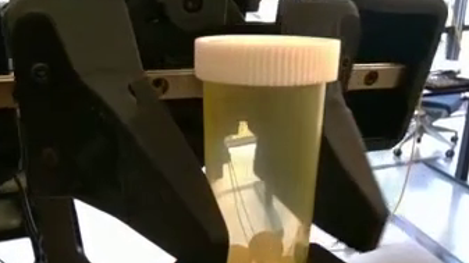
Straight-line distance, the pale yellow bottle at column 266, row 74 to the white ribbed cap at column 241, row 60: 0.2 inches.
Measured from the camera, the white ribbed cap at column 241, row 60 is 3.0 inches away.
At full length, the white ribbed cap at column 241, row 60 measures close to 1.0 inches.
